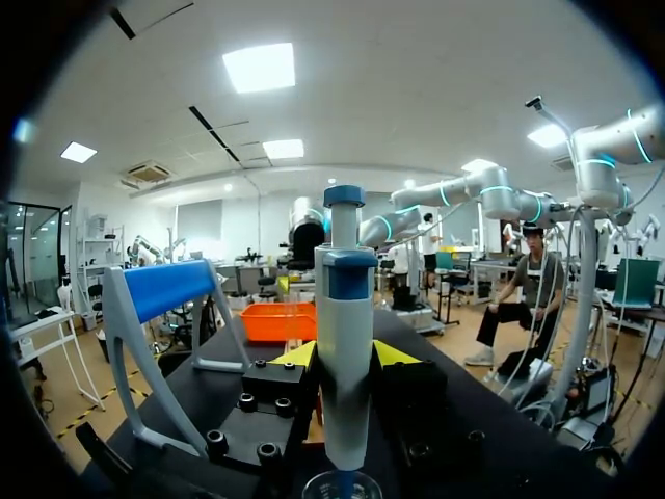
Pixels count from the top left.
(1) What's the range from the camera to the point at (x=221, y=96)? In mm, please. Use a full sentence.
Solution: Seen from the camera, the point at (x=221, y=96) lies at a depth of 1502 mm.
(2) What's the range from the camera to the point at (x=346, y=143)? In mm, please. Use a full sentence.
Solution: Seen from the camera, the point at (x=346, y=143) lies at a depth of 3096 mm.
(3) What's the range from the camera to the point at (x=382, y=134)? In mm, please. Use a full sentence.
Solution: Seen from the camera, the point at (x=382, y=134) lies at a depth of 2777 mm.
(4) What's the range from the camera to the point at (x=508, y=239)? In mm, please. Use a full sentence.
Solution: Seen from the camera, the point at (x=508, y=239) lies at a depth of 3111 mm.
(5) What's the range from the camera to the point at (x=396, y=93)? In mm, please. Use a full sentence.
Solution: Seen from the camera, the point at (x=396, y=93) lies at a depth of 1772 mm.
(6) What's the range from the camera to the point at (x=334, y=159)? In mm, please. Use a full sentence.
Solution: Seen from the camera, the point at (x=334, y=159) lies at a depth of 3731 mm.
